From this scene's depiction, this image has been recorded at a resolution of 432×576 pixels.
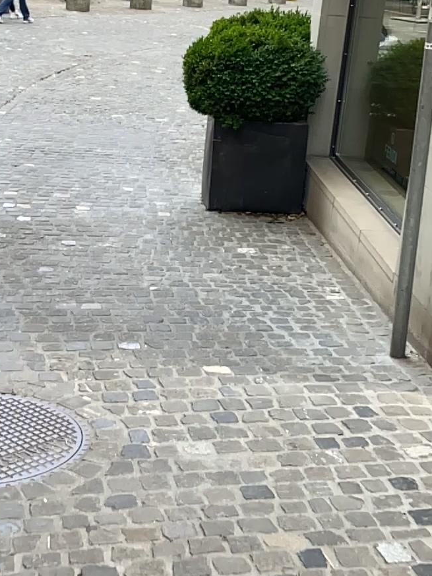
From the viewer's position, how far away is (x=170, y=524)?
9.47 ft

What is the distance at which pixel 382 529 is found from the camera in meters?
2.90

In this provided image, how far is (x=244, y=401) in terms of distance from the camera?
12.3 ft

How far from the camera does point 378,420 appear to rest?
3614 millimetres

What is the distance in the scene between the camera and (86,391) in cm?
377

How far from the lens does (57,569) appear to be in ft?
8.68
